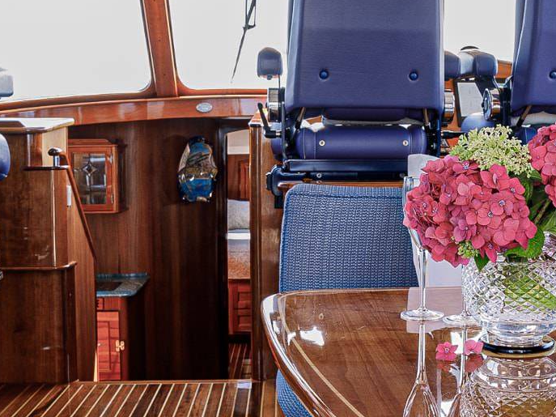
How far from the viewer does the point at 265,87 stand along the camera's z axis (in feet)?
15.8

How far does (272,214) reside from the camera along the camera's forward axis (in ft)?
8.94

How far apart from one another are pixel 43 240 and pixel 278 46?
2.03 m

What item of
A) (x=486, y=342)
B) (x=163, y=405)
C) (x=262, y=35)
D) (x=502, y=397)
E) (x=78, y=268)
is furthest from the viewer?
(x=262, y=35)

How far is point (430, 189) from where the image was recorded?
0.94 metres

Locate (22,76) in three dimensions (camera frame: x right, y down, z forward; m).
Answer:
(-1.45, -0.76, 4.65)

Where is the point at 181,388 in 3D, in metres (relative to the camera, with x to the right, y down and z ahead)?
(-0.33, 0.64, 2.81)

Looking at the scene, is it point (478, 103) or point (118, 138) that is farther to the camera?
point (118, 138)

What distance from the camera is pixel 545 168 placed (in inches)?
34.6

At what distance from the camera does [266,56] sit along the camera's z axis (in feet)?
8.65

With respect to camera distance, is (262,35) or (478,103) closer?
(478,103)

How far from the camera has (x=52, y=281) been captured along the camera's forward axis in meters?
3.14

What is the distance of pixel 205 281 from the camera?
5.14m

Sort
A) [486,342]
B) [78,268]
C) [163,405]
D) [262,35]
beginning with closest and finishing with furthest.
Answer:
[486,342], [163,405], [78,268], [262,35]

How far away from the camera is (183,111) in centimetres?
472

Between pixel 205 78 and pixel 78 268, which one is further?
pixel 205 78

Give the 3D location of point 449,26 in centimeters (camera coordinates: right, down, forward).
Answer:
(105, -112, 458)

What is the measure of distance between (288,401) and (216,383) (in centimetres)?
136

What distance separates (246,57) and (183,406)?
2.60 metres

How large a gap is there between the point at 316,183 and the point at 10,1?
3.02m

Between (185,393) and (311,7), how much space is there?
141cm

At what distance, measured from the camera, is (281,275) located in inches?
69.9

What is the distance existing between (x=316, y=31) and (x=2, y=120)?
1622 millimetres
